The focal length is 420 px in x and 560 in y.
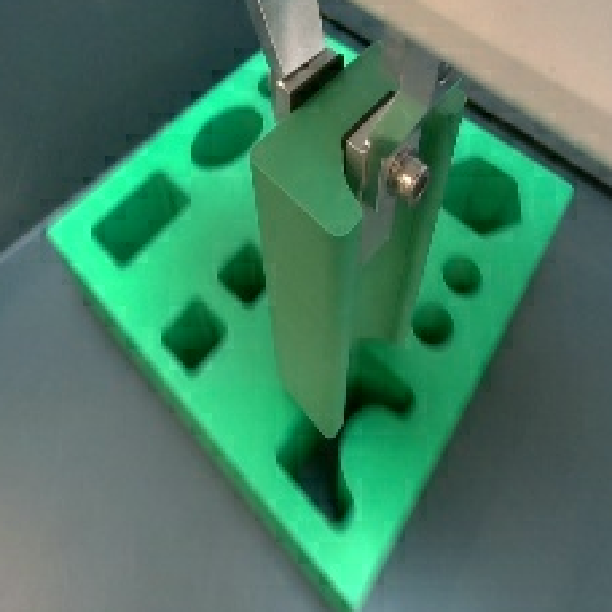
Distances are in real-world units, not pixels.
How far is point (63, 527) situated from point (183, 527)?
6.3 centimetres

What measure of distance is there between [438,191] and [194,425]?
5.63 inches

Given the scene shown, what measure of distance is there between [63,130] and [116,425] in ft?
0.544

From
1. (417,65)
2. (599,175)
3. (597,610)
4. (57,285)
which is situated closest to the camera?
(417,65)

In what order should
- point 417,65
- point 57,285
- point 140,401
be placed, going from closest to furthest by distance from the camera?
point 417,65 → point 140,401 → point 57,285

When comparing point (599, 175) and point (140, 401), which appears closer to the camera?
point (140, 401)

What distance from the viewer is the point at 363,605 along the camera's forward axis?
0.201m

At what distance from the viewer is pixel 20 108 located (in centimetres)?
26.9

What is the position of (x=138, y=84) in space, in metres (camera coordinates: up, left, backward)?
(0.129, 0.130, -0.324)

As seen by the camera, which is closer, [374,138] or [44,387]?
[374,138]

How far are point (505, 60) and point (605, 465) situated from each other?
0.233 m

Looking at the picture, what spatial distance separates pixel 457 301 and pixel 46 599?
233 mm

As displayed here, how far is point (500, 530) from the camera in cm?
21.6

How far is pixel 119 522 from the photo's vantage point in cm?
21.9

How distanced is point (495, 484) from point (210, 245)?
0.609 ft

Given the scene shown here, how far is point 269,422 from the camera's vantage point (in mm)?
191

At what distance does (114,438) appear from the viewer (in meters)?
0.239

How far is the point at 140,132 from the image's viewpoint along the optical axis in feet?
1.121

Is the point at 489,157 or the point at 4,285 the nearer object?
the point at 489,157

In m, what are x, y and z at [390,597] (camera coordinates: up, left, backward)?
(-0.107, -0.041, -0.202)

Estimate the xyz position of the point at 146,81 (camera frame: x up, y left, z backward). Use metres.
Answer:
(0.132, 0.125, -0.328)

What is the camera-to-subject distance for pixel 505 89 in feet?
0.227

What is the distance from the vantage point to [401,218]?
0.151m
